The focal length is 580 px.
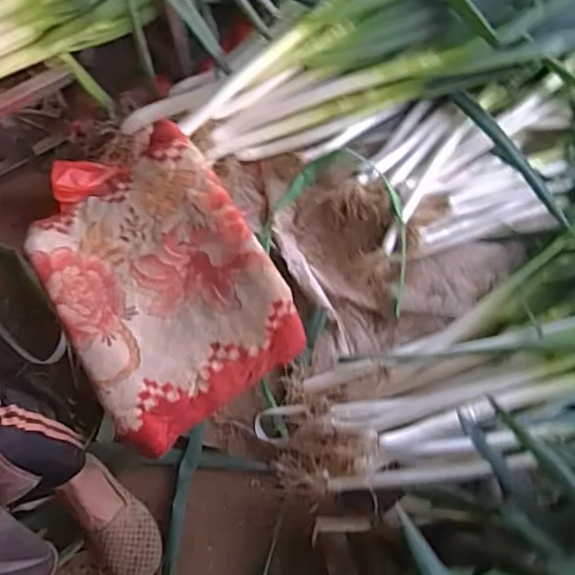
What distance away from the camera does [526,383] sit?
0.853 meters

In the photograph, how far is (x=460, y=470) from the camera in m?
0.831

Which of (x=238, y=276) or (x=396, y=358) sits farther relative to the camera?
(x=396, y=358)

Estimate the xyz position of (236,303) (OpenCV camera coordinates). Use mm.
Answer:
(-73, 23, 834)

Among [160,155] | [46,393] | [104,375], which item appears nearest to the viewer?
[104,375]

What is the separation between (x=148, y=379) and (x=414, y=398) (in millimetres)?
413

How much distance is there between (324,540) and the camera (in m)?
0.928

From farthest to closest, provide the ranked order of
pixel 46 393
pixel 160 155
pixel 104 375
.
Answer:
1. pixel 46 393
2. pixel 160 155
3. pixel 104 375

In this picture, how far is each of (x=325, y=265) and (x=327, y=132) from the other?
0.253m

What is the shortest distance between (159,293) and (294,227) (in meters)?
0.328

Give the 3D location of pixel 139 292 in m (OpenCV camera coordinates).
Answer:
(-0.213, 0.007, 0.836)

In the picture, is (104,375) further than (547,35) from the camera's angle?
No

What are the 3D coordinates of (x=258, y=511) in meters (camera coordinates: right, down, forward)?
(-0.047, 0.363, 0.941)

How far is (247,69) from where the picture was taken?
101.7cm

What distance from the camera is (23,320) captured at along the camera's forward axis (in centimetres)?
105.0

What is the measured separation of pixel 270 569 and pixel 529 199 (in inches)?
29.97

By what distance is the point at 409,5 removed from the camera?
994mm

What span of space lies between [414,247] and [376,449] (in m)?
0.363

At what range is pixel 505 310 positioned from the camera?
3.123 feet

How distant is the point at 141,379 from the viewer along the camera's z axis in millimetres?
790

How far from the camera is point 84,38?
97.9 centimetres

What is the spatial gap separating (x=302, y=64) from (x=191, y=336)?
0.535 meters
